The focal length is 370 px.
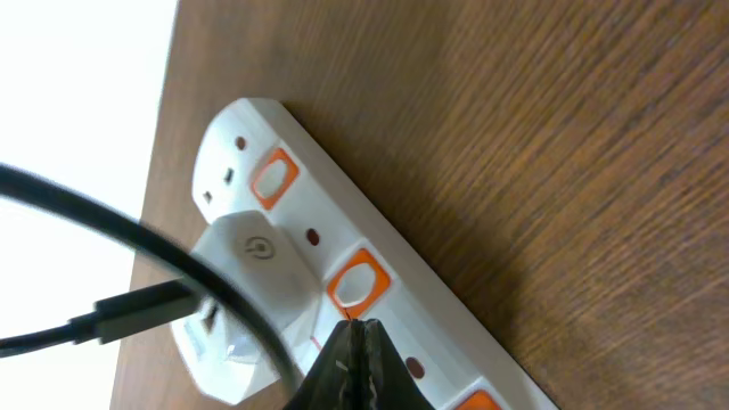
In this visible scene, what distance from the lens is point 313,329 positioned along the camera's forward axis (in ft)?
0.439

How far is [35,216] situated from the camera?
0.264m

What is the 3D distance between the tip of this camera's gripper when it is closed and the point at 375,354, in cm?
2.4

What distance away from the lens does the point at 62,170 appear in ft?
0.827

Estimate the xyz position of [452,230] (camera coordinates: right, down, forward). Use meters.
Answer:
(0.030, 0.009, 0.123)

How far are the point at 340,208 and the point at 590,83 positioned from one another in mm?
81

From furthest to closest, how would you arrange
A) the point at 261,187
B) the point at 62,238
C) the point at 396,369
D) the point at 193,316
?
the point at 62,238 → the point at 261,187 → the point at 193,316 → the point at 396,369

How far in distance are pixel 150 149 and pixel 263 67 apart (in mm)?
159

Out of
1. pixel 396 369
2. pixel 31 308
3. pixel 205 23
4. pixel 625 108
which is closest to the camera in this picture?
pixel 396 369

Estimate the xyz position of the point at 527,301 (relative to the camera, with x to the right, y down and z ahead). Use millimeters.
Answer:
(50, 29, 110)

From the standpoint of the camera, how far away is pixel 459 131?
4.58 inches

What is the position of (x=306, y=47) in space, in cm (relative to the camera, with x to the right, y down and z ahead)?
(-2.3, -6.6, 15.6)

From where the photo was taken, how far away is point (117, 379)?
465 mm

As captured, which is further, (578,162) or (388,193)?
(388,193)

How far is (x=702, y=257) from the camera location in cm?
8.3

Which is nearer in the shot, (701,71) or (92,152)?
(701,71)

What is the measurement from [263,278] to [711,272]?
0.111 m

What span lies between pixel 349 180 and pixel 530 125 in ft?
0.226

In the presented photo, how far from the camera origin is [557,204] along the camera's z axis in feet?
0.330

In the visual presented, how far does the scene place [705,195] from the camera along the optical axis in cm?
8.1

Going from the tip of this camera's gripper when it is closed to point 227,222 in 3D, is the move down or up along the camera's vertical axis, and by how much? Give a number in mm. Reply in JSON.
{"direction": "up", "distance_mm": 29}

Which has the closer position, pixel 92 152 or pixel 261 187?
pixel 261 187

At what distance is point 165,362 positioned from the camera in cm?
33.9

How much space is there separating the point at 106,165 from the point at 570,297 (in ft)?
0.993

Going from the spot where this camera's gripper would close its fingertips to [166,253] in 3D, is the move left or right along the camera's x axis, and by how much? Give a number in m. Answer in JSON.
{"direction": "left", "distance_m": 0.044}

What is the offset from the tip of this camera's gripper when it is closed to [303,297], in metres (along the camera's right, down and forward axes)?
(-0.018, -0.004, 0.025)

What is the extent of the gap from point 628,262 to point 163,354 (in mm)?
372
